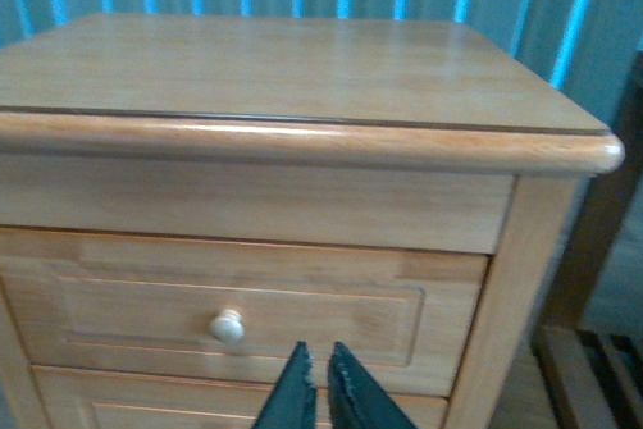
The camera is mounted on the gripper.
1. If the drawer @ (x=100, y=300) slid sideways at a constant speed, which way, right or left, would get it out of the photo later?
right
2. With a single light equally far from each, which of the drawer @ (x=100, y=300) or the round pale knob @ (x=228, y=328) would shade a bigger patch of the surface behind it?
the drawer
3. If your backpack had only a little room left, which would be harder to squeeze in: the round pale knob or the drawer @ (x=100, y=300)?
the drawer
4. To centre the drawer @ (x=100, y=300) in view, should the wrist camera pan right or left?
left
